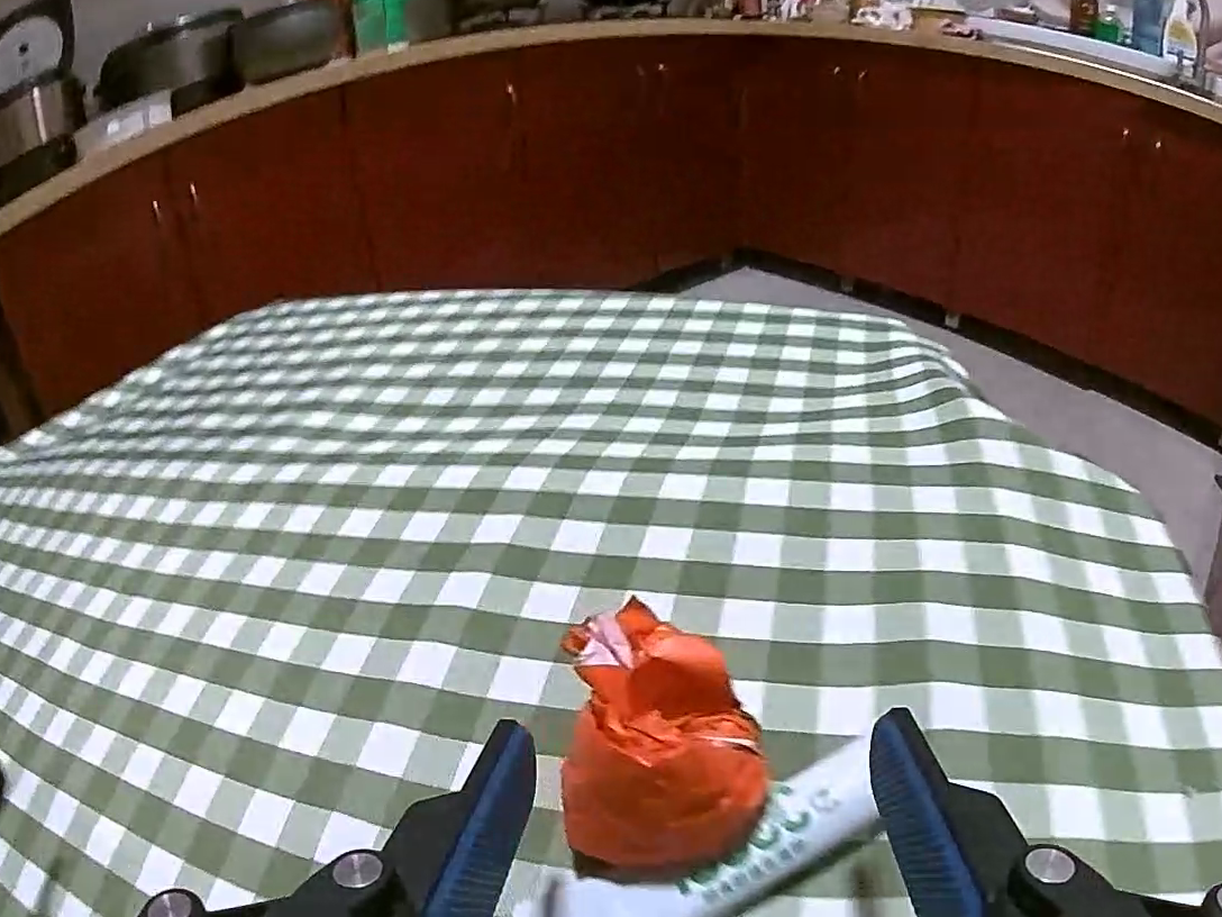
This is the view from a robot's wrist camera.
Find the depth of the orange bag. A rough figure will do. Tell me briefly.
Seen from the camera, the orange bag lies at a depth of 12 cm.
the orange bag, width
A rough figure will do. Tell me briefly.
The width of the orange bag is 4 cm.
